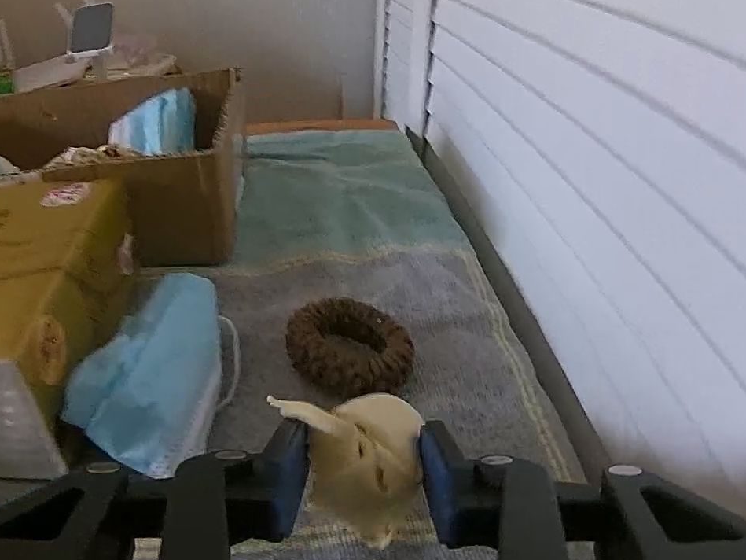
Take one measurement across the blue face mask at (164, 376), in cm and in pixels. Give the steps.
True size: about 4.4 cm
Opposite edges: (118, 332), (212, 422)
Size in the image = sqrt((212 - 118)^2 + (422 - 332)^2) = 130 px
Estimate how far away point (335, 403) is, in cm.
20.6
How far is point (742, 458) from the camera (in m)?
0.13
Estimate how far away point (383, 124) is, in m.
0.47
